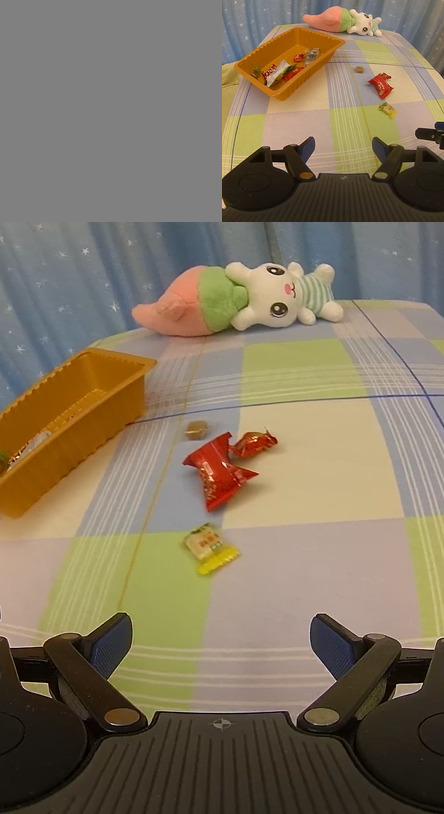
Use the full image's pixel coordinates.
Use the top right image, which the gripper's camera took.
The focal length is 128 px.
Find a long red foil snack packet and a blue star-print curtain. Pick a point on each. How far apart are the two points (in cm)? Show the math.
Long red foil snack packet: pixel (380, 85), depth ≈ 31.2 cm
Blue star-print curtain: pixel (253, 20), depth ≈ 50.4 cm
Gap in the image plane ≈ 83.4 cm
Depth gap = 50.4 − 31.2 = 19.2 cm
Distance = √(gap in the image plane² + depth gap²) = √(83.4² + 19.2²) = 85.6 cm
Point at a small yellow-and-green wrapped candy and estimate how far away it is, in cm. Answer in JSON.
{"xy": [387, 109], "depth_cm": 28.8}
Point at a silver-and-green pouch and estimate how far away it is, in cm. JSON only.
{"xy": [279, 72], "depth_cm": 29.0}
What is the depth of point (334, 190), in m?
0.050
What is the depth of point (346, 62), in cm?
38.9
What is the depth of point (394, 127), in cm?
27.4
